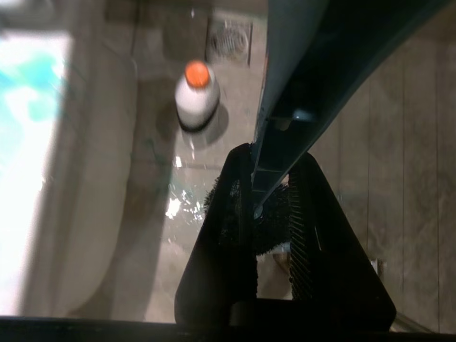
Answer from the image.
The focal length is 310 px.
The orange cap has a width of 0.03 m.
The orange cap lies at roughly 0.40 m from the camera.
